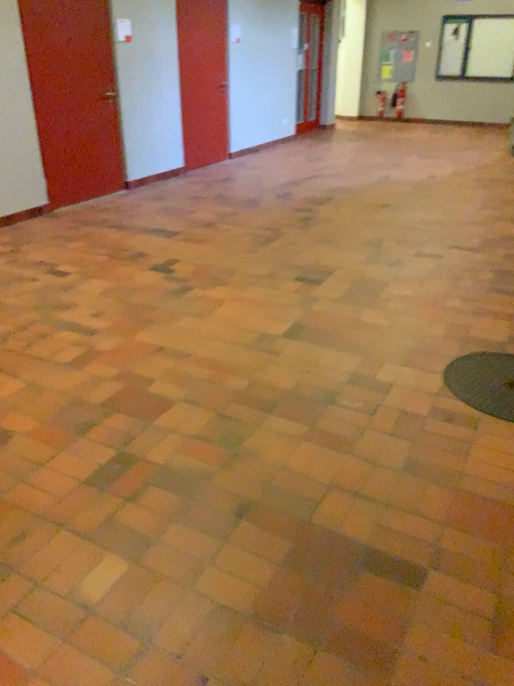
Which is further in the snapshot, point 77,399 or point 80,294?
point 80,294

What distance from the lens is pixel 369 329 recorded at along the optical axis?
3277 millimetres

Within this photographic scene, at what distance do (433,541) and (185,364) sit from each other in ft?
4.92

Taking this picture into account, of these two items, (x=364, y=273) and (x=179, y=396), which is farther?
(x=364, y=273)

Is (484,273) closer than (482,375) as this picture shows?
No

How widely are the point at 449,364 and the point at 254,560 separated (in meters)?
1.61

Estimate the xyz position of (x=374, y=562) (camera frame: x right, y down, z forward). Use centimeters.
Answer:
(37, 70, 178)

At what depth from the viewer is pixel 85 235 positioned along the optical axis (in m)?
4.91

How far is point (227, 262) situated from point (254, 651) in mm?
3122

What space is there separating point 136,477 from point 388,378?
132 centimetres

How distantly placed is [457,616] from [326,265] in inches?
116

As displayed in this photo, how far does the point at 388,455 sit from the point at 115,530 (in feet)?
3.50

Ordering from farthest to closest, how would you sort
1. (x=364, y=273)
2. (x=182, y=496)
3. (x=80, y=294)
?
(x=364, y=273) → (x=80, y=294) → (x=182, y=496)

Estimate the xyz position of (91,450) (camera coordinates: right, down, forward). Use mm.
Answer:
(-654, 454, 2277)

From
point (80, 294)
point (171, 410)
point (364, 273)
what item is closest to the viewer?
point (171, 410)

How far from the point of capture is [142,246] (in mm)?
4641

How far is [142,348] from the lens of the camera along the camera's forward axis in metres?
3.06

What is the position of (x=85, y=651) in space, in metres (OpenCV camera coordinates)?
(-0.45, 0.83, 1.51)

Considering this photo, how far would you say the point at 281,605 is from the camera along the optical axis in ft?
5.38

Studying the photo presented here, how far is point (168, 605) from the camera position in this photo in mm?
1638

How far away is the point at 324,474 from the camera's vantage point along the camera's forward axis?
85.0 inches

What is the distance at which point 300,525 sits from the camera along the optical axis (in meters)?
1.92

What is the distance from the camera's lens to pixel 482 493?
2.08 meters
